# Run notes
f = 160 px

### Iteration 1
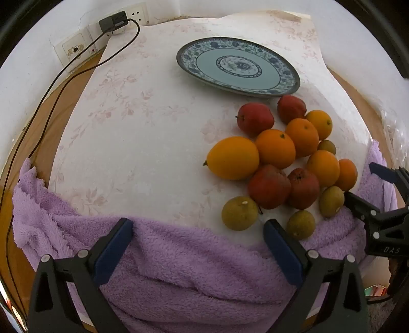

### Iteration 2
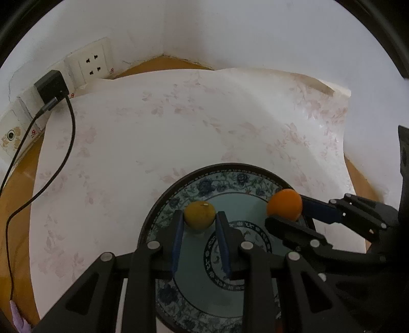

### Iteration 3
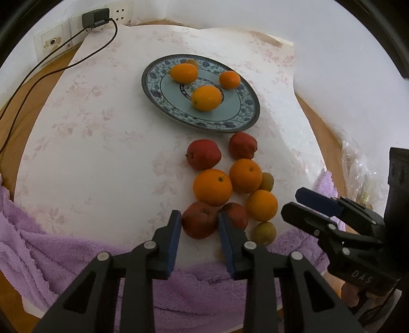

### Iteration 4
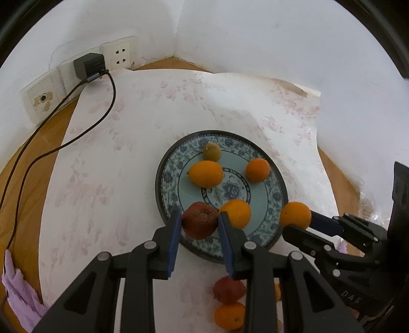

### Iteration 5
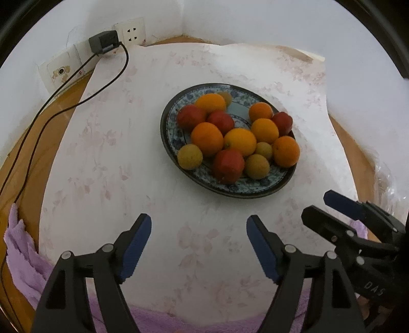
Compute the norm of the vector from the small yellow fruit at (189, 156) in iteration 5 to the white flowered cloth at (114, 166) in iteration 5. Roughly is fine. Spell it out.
nine centimetres
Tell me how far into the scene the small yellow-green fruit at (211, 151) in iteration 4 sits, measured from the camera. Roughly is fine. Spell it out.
twenty centimetres
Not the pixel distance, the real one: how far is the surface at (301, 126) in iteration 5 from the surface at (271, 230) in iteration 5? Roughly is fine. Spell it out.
twenty centimetres
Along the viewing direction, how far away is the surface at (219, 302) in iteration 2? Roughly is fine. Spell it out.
ten centimetres
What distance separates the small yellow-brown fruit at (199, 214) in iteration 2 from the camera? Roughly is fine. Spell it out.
eleven centimetres
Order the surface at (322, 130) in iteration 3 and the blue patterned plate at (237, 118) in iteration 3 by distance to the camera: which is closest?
the blue patterned plate at (237, 118) in iteration 3
